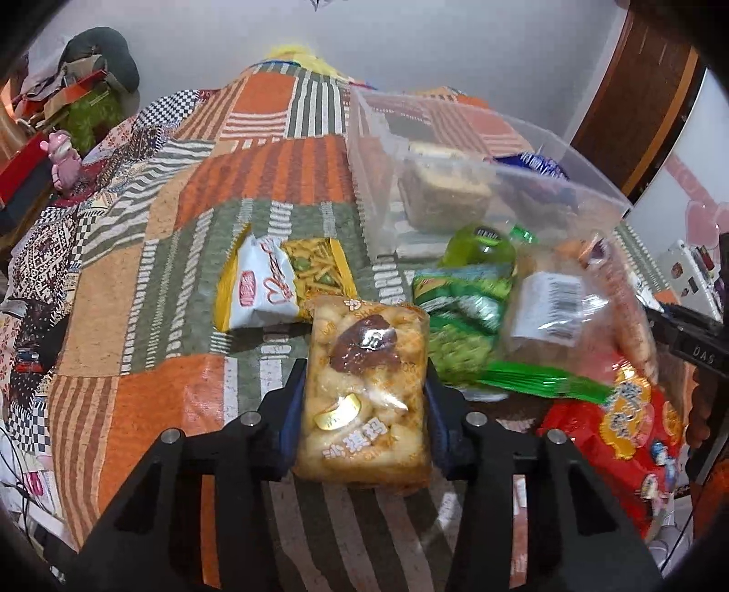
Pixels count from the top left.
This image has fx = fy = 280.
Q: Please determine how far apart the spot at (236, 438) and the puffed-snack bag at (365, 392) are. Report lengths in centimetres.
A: 4.6 cm
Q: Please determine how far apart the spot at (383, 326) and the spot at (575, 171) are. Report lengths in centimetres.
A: 30.6 cm
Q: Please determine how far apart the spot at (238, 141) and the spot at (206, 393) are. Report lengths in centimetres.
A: 43.1 cm
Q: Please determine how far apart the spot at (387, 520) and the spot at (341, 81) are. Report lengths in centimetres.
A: 85.1 cm
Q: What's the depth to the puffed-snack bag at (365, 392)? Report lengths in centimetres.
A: 9.2 cm
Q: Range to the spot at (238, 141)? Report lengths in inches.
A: 15.2 in
